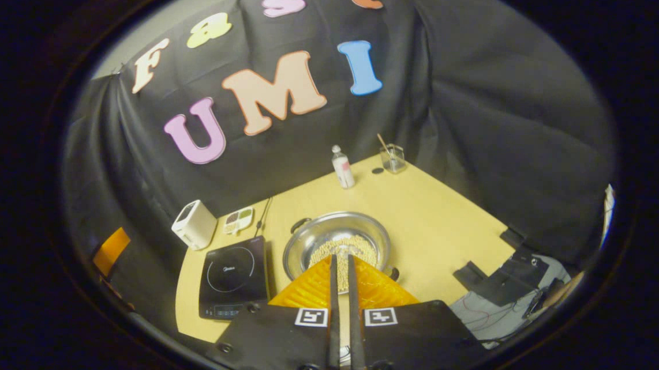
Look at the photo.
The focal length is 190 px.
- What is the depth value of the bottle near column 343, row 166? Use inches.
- 27.8 in or so.
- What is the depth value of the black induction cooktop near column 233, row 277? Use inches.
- 16.8 in or so.
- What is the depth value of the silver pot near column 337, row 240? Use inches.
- 21.0 in or so.
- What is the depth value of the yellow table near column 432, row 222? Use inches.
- 18.8 in or so.
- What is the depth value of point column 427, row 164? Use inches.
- 41.6 in or so.
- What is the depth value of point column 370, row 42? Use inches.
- 24.7 in or so.
